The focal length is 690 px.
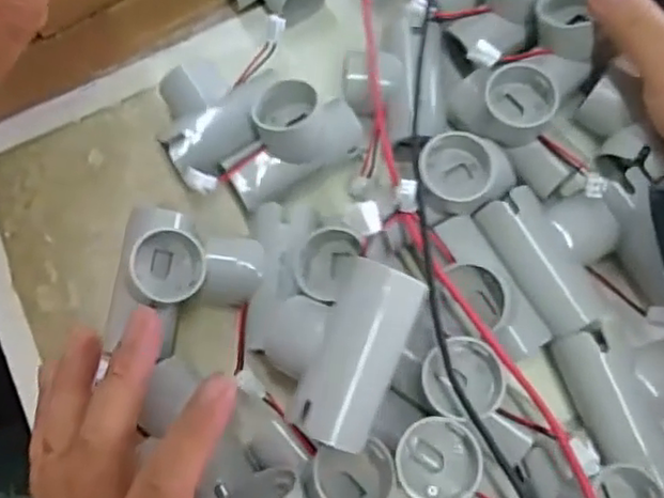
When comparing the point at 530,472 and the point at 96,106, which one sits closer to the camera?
the point at 530,472

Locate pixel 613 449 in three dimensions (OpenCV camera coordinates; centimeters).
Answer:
(12.9, 9.2, 32.9)

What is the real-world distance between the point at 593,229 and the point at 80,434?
25.4 cm

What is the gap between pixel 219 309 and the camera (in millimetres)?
363

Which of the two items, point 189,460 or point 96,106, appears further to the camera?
point 96,106

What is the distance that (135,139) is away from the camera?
1.284 feet

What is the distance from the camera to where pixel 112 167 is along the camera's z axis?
389 mm

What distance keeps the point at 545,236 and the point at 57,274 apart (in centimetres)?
25.8

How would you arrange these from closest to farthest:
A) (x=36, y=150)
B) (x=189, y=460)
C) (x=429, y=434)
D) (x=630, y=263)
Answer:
(x=189, y=460)
(x=429, y=434)
(x=630, y=263)
(x=36, y=150)

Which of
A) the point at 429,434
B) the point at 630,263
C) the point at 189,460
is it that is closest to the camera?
the point at 189,460

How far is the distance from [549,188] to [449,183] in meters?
0.05

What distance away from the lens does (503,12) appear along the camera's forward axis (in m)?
0.37

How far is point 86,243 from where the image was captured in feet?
1.24

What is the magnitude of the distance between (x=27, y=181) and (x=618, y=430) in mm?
333

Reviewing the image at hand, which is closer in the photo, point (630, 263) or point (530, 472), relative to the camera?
point (530, 472)

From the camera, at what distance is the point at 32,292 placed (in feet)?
1.21

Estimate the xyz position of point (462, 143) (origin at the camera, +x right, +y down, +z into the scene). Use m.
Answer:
(0.063, -0.051, 0.335)

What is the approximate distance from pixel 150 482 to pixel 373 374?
9.6 centimetres

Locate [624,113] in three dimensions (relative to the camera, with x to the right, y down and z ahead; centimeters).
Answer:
(15.2, -7.0, 36.0)

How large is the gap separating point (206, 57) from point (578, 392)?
0.27m

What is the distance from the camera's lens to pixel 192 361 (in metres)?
0.36

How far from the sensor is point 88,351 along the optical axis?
0.973 ft

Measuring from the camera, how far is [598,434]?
0.33 meters
